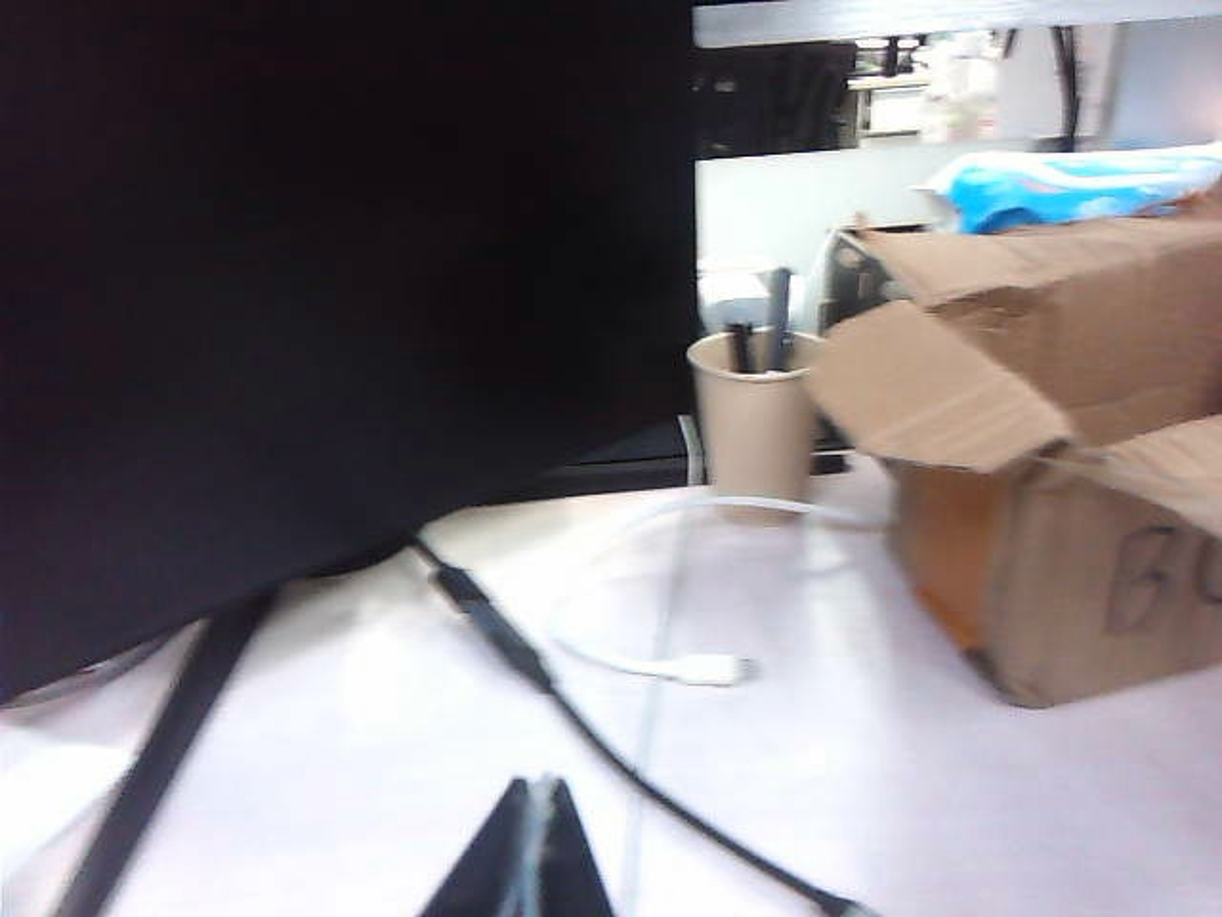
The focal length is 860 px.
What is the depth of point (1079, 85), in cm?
57.9
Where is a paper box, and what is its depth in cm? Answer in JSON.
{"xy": [1037, 400], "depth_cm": 27.9}
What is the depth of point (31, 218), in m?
0.269
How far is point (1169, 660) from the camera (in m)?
0.347
